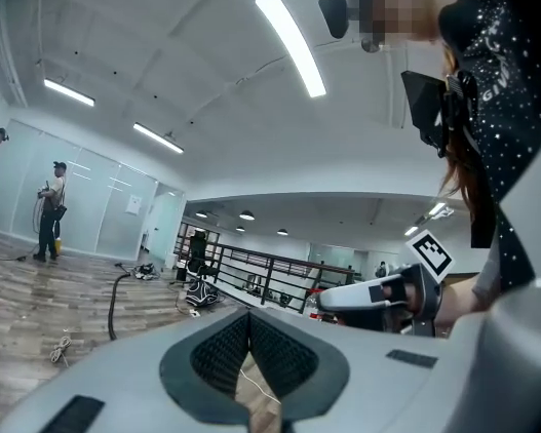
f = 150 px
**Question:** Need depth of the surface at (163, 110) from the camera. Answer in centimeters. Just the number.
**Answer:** 288.2

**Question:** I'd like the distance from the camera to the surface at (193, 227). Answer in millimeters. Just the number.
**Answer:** 6370

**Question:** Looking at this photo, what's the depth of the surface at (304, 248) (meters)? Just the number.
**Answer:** 6.502

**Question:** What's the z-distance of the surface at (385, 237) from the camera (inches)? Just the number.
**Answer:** 245.5

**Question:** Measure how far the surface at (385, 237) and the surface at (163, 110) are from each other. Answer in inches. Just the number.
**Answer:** 356.9

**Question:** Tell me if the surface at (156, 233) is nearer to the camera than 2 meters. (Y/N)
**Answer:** N.

